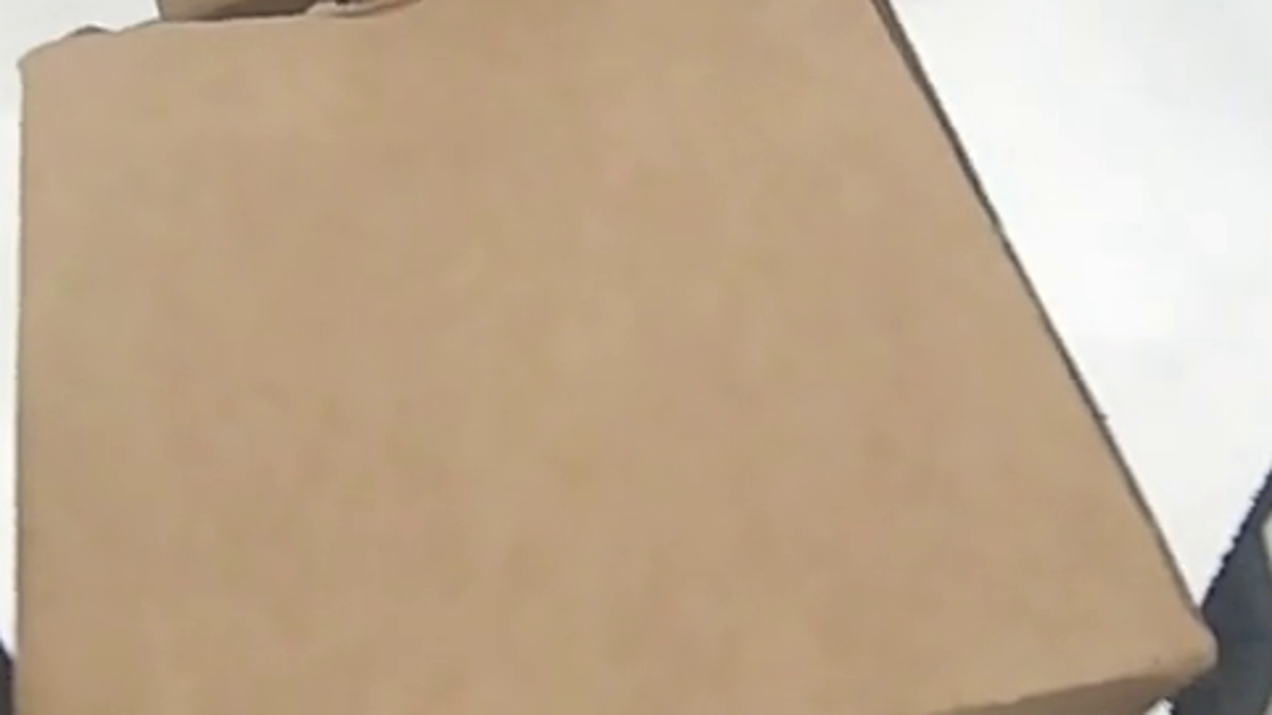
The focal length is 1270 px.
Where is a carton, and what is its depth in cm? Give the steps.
Location: (547, 415)
Endpoints: (19, 578), (1102, 420)
Size in the image = √((1102 - 19)² + (578 - 420)²) = 1094 px
Physical size ≈ 8.0 cm
Distance = focal length · physical size / size in the image = 1270 · 8.0 / 1094 = 9.3 cm
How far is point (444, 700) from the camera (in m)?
0.082
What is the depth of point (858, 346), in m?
0.097
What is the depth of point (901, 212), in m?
0.105
